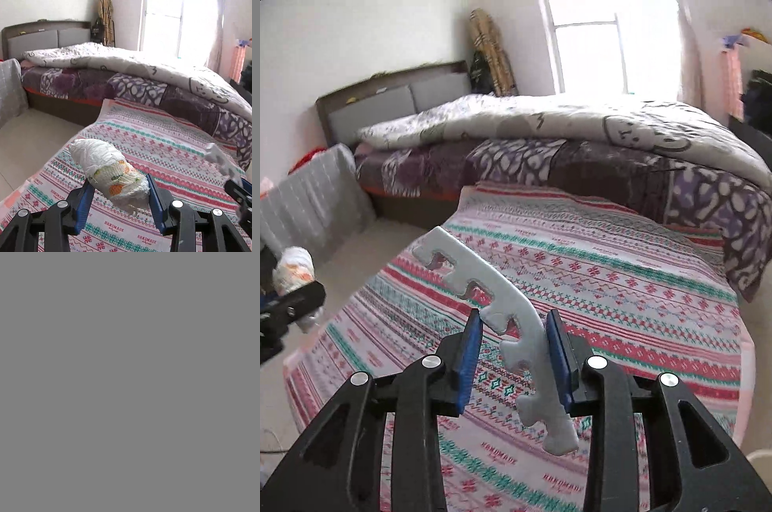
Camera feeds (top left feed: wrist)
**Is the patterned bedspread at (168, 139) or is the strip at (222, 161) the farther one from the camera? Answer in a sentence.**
Between the patterned bedspread at (168, 139) and the strip at (222, 161), the greater distance from the camera belongs to the patterned bedspread.

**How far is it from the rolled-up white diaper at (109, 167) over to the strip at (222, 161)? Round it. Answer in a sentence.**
The distance separating the rolled-up white diaper at (109, 167) and the strip at (222, 161) is roughly 14 cm.

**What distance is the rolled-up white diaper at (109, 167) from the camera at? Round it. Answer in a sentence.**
Relative to the camera, the rolled-up white diaper at (109, 167) sits at a depth of 10 cm.

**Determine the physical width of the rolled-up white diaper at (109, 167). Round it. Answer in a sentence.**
Measured across, the rolled-up white diaper at (109, 167) comes to 3 cm.

